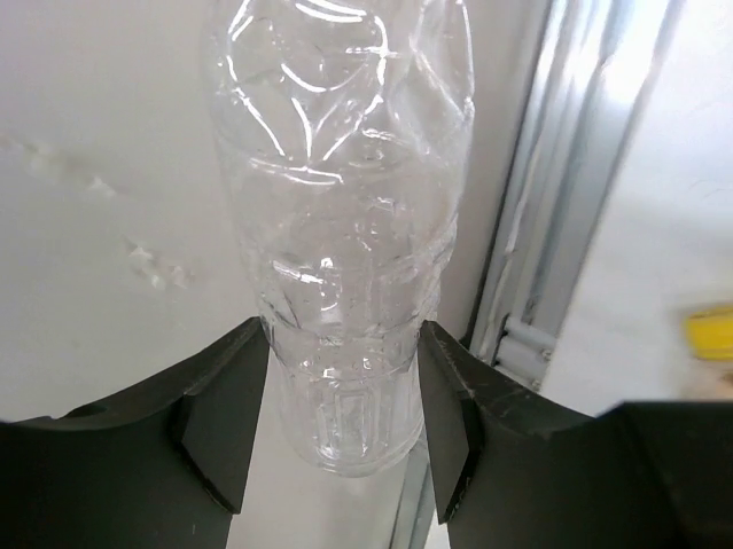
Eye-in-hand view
Work out how far pixel (639, 477) is from pixel (77, 201). Report lengths in m. Tell me briefly.
approx 0.165m

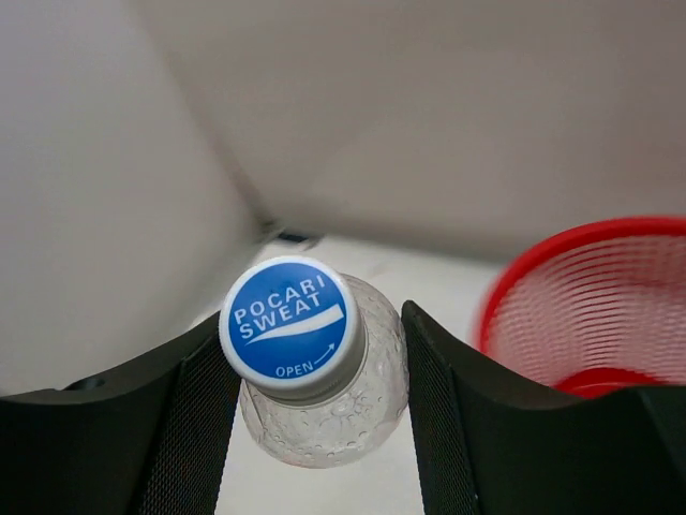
Work out how far pixel (349, 174) is from pixel (155, 500). Report lengths in m. Tell me briefly.
approx 0.631m

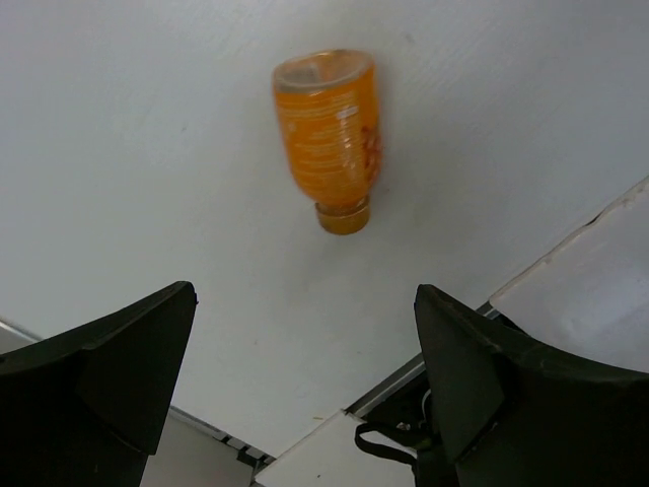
Work out how far pixel (239, 33) is from pixel (88, 378). Report lengths in m. Tell me briefly.
approx 0.246m

